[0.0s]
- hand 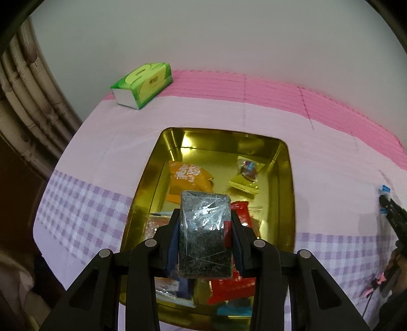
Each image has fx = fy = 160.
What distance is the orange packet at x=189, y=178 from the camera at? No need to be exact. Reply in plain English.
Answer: I'd say 188mm.
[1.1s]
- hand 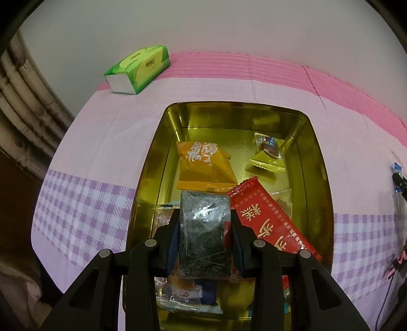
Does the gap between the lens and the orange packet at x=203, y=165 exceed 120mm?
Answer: yes
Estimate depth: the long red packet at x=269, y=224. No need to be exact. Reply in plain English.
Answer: Approximately 119mm.
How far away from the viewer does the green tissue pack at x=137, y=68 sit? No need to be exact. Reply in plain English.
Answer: Estimated at 244mm.
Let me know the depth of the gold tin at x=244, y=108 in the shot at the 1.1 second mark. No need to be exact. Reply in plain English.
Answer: Its depth is about 172mm.
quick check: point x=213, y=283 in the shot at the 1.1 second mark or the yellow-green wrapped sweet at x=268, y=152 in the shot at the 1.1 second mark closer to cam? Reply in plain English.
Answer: Going with point x=213, y=283 in the shot at the 1.1 second mark.
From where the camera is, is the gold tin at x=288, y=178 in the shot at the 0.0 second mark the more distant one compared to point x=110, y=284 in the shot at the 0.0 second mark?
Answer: yes
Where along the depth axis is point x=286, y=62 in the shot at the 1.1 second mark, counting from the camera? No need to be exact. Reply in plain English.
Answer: 301mm from the camera.
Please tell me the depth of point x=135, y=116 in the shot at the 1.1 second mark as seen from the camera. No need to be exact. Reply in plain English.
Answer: Somewhere near 246mm.
